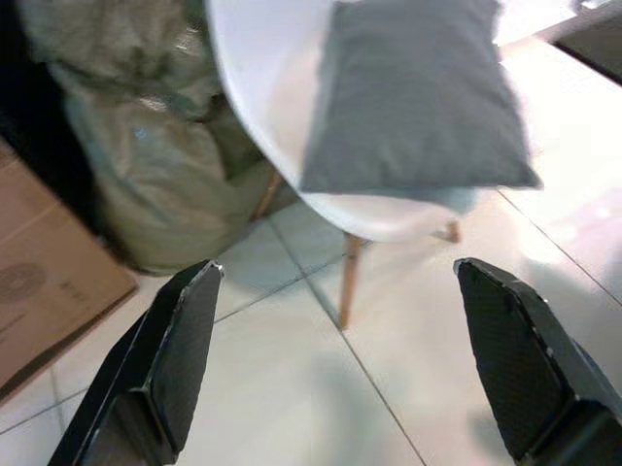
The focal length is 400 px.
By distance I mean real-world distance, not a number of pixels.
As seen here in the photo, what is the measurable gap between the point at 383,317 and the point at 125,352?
91.0cm

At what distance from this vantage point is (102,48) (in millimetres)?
610

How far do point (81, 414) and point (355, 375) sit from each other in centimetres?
86.7

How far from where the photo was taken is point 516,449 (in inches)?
3.18

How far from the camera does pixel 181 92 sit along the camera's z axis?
74.0cm

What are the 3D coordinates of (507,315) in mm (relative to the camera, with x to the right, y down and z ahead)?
(42, 18, 86)

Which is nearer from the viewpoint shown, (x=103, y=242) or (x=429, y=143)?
(x=429, y=143)

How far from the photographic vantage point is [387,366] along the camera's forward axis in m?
0.88

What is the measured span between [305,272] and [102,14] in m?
0.68

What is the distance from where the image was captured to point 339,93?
64.2cm

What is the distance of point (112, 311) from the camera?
0.96 meters

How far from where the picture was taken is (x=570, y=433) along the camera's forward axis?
67 millimetres

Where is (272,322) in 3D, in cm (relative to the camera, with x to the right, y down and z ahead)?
(-9.9, 21.6, 94.4)

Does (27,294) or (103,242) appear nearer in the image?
(27,294)

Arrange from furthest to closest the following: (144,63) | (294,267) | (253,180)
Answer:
1. (294,267)
2. (253,180)
3. (144,63)

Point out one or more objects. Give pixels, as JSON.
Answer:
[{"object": "brown cardboard box", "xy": [39, 251]}]

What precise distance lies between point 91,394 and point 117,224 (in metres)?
0.91

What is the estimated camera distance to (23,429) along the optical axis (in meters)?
0.84
